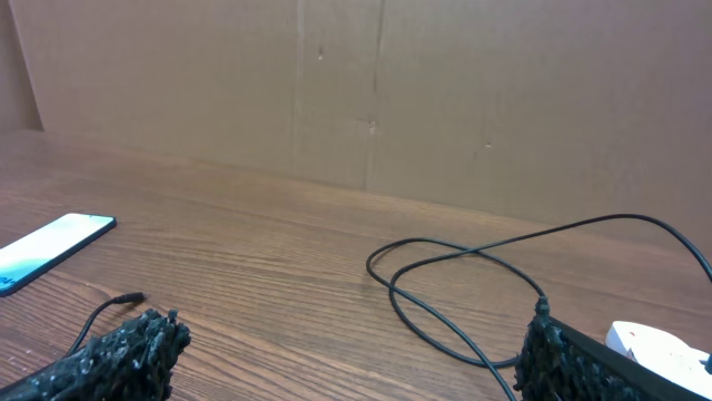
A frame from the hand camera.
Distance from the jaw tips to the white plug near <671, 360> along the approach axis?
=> 125 millimetres
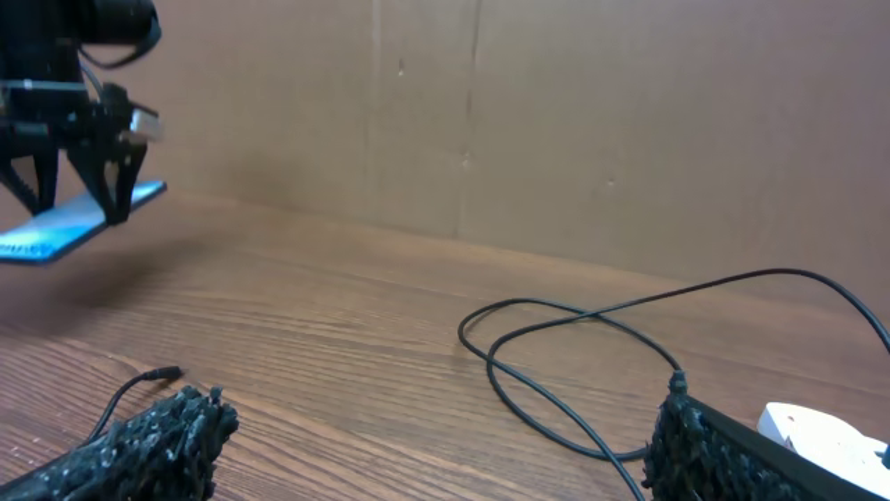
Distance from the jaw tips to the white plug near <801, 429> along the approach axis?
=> 168 millimetres
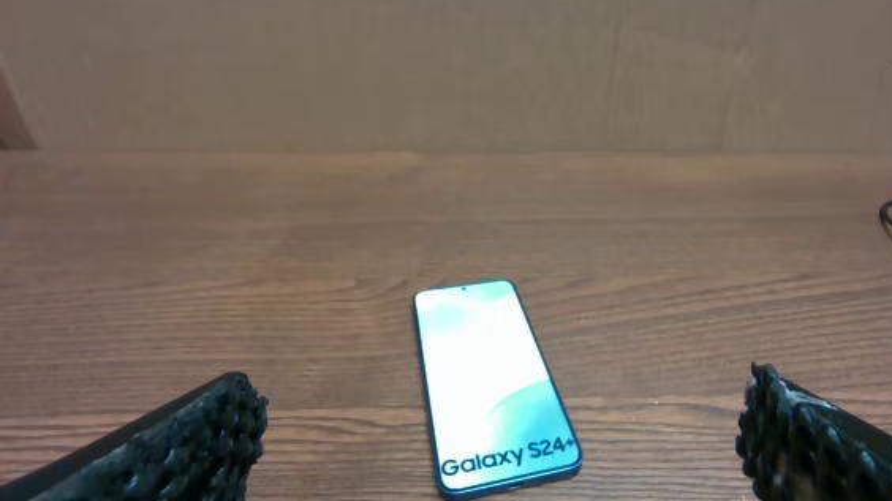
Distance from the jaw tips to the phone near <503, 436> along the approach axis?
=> 122 millimetres
